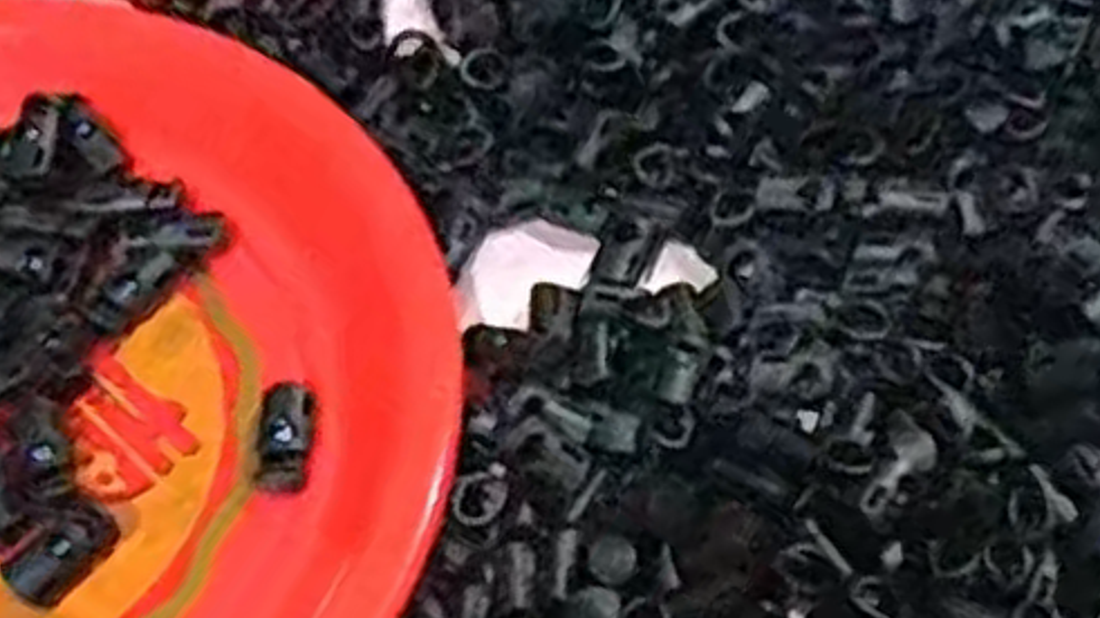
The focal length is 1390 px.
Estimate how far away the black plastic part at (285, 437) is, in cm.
33.3
